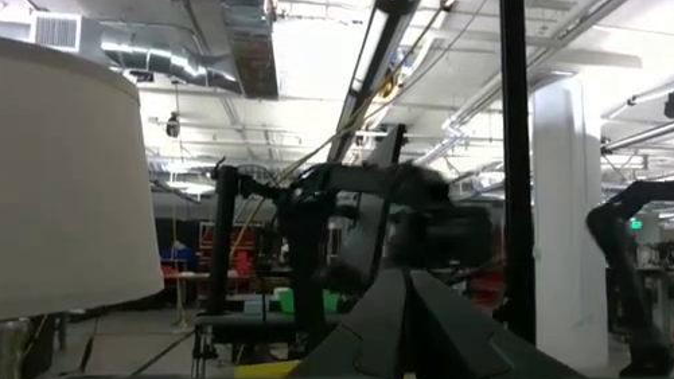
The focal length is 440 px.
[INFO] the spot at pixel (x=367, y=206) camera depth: 1.18 m.
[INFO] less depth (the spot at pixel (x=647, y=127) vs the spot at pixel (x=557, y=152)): The spot at pixel (x=557, y=152).
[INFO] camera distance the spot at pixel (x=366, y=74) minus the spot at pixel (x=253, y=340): 2.02 m.
